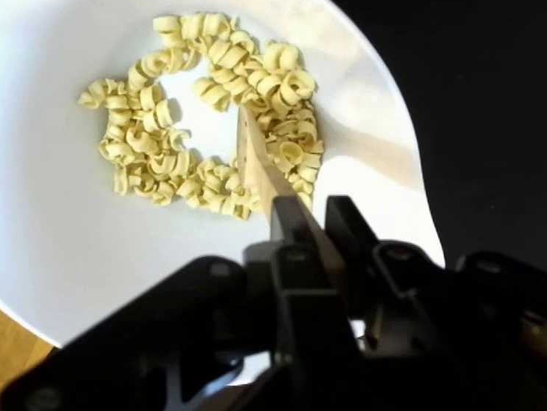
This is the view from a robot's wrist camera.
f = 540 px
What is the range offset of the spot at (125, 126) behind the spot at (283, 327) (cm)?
31.3
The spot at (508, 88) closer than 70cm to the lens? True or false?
True.
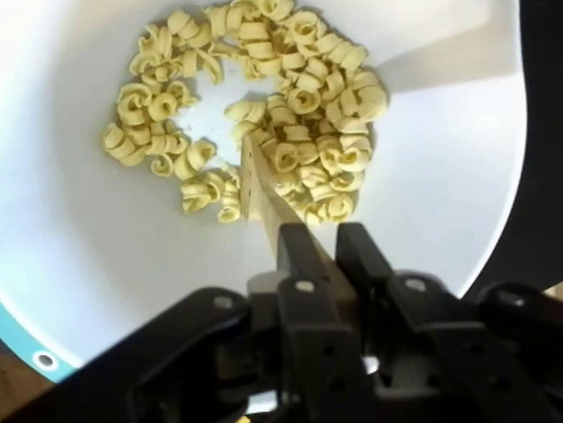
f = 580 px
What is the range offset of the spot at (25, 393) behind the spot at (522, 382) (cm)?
153.5
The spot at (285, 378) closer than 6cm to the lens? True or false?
False.
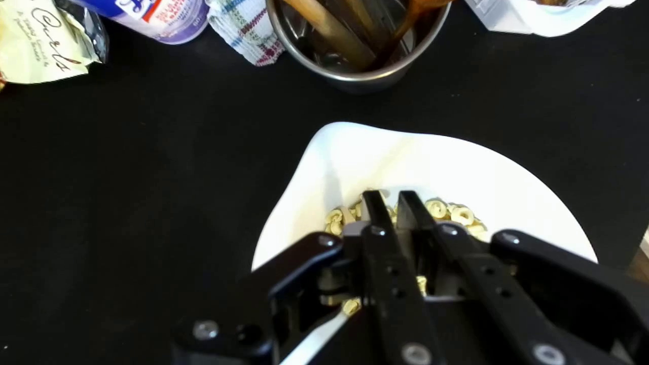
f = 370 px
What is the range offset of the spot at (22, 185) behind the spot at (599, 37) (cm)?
9.8
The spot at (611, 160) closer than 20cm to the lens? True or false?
False.
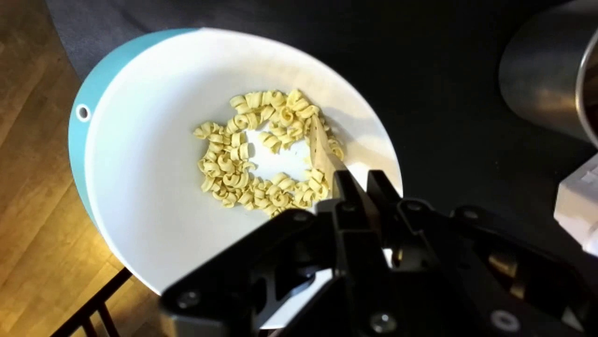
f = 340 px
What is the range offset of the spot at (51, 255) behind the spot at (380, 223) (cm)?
146.3
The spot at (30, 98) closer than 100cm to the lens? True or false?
False.
